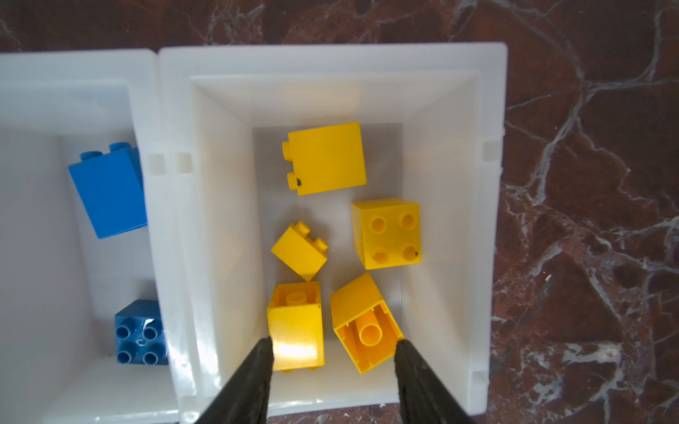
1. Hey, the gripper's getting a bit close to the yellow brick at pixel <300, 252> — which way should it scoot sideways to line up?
left
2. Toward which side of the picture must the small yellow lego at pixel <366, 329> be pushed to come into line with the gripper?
left
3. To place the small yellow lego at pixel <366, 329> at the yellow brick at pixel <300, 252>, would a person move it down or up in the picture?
up
